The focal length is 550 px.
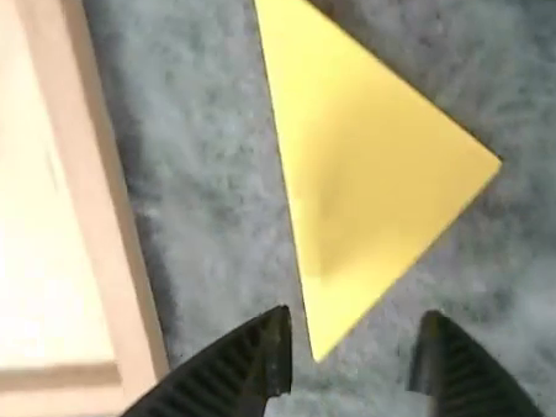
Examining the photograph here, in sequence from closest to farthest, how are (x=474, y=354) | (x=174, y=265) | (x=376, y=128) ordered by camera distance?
1. (x=474, y=354)
2. (x=376, y=128)
3. (x=174, y=265)

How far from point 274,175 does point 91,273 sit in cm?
5.6

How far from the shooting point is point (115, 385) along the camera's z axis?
15.8 centimetres

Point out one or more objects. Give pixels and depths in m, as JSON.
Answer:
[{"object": "yellow triangle", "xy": [356, 177], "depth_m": 0.131}]

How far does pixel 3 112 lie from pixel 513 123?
121 mm

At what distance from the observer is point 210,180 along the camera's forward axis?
0.462 ft

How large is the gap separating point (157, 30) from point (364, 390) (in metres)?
0.107

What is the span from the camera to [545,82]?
0.123 metres

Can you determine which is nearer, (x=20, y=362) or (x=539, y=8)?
(x=539, y=8)

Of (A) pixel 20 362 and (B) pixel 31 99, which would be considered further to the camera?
(A) pixel 20 362

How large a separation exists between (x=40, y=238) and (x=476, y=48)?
11.8cm

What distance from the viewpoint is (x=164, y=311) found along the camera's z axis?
15.4 centimetres

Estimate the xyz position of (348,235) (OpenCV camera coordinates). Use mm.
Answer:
(17, 6, 135)

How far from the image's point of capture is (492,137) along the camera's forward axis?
0.128 m

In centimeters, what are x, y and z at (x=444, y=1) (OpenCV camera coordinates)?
(3.6, -4.5, 12.1)

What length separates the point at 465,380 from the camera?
99 mm

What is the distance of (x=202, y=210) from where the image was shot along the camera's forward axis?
5.65 inches

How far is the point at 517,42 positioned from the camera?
4.78 inches
